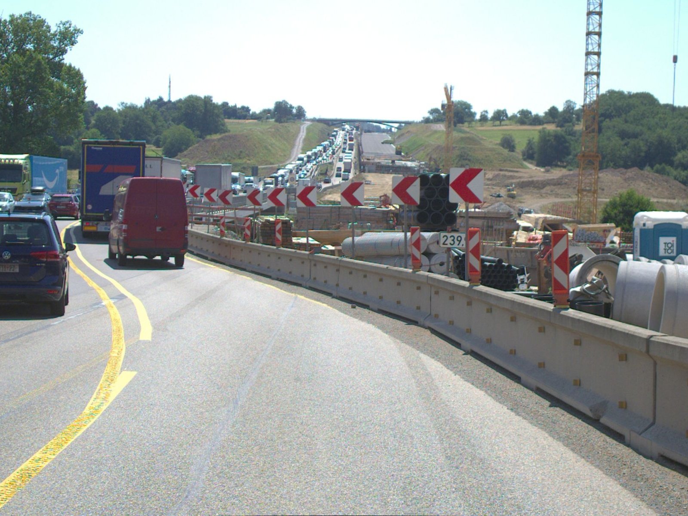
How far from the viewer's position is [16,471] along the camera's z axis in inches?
359

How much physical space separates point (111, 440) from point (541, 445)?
3.09 m

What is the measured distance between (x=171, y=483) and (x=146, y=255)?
1394 inches

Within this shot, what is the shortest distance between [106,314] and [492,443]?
1423 centimetres

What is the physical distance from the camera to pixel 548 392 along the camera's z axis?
13.6 m

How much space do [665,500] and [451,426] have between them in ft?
10.7

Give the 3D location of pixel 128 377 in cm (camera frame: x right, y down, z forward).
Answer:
(-215, 119, 1471)

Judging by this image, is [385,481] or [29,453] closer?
[385,481]

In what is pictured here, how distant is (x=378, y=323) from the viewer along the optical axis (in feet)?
75.4

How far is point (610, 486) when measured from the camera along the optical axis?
9050 millimetres

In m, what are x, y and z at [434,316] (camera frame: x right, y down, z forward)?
(1.36, 0.88, 22.29)

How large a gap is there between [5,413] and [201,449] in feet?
7.98

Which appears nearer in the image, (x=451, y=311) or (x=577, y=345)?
(x=577, y=345)

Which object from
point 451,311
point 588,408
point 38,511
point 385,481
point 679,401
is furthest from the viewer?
point 451,311

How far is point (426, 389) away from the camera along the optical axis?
14.1m

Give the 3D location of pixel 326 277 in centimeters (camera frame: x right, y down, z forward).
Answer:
(-39, 42, 3296)

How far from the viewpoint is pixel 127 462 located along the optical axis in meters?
9.58

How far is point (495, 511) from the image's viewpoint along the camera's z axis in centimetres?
807

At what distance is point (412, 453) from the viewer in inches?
397

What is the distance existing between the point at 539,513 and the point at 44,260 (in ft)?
50.1

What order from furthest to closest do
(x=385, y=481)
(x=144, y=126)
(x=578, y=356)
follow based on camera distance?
(x=144, y=126), (x=578, y=356), (x=385, y=481)

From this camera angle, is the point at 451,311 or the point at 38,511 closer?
the point at 38,511

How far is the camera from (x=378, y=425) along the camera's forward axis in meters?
11.6
